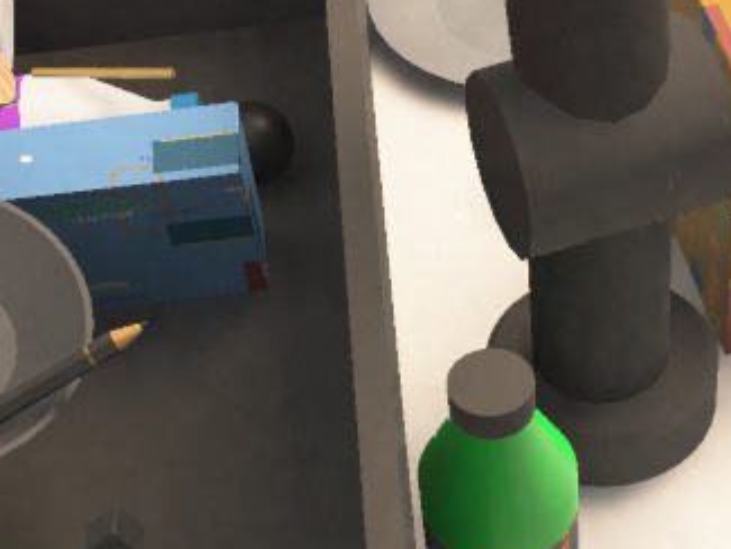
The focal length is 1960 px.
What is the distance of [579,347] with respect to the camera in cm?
81.1

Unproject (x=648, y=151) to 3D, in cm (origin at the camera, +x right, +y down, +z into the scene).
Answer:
(10.2, -4.4, 72.6)

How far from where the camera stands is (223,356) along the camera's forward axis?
91.2 centimetres

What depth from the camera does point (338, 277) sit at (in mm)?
939

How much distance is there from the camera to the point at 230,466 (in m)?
0.87

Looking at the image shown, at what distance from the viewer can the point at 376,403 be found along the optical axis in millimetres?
671

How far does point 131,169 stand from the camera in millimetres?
865

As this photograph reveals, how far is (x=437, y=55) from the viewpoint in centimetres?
102.6

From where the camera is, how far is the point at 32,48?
1.07 m

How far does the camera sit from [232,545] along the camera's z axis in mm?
839
